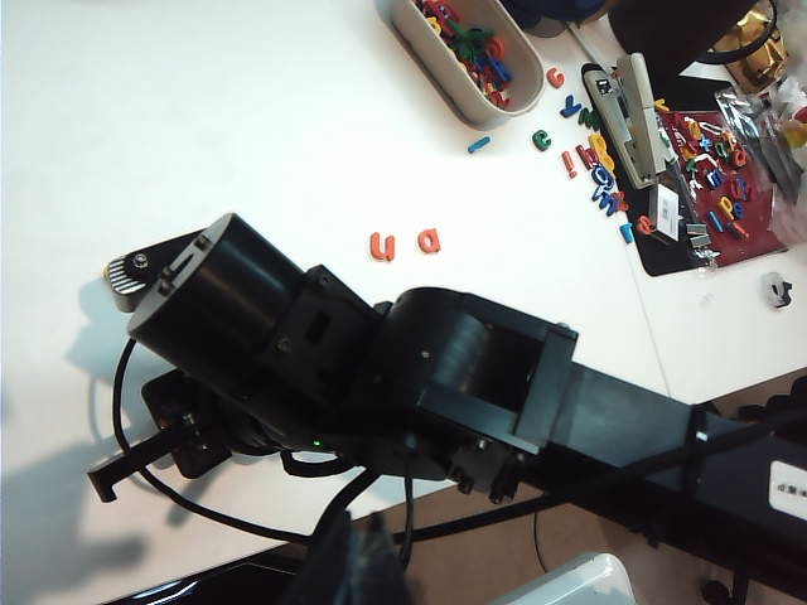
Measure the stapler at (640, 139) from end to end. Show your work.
Real span ≈ 14.0 cm
Edges: (616, 77), (657, 180)
Apparent span = √((657 − 616)² + (180 − 77)²) = 111 px
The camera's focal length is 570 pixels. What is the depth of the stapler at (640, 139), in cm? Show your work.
Depth = focal length × real span ÷ apparent span = 570 × 14.0 ÷ 111 = 71.9 cm
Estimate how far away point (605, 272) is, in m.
0.66
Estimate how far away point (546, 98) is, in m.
0.69
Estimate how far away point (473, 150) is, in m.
0.60
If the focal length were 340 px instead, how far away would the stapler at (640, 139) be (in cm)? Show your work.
Depth = focal length × real span ÷ apparent span = 340 × 14.0 ÷ 111 = 42.9 cm
